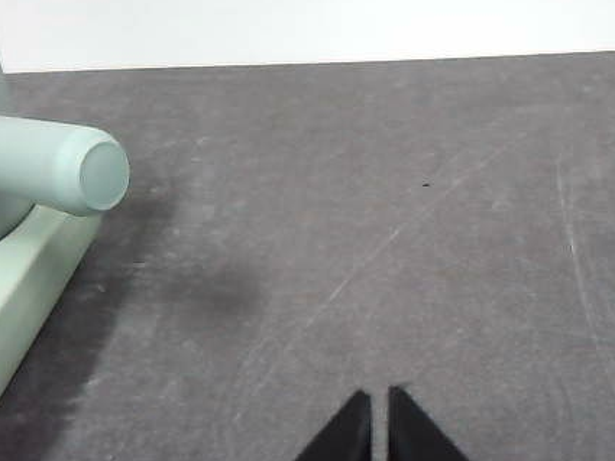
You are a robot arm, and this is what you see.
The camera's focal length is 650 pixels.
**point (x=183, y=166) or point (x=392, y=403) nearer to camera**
Point (x=392, y=403).

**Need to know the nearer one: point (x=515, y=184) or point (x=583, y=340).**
Point (x=583, y=340).

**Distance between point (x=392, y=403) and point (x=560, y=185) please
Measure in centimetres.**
~37.6 centimeters.

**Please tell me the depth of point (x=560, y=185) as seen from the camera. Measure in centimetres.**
~44.6 centimeters.

